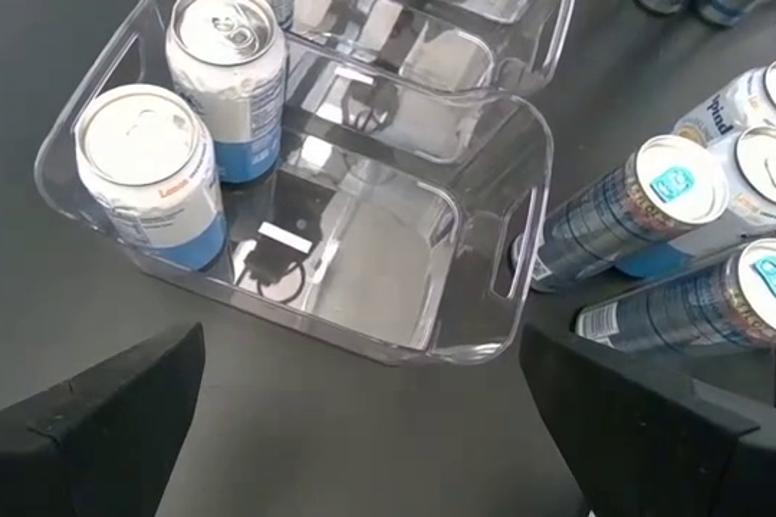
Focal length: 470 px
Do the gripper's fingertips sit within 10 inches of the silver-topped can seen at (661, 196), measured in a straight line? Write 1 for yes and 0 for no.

1

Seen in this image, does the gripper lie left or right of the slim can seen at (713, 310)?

left

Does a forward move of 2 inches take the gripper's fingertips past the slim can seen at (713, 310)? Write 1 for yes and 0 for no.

0

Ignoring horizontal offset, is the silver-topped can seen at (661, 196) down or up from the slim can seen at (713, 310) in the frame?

up

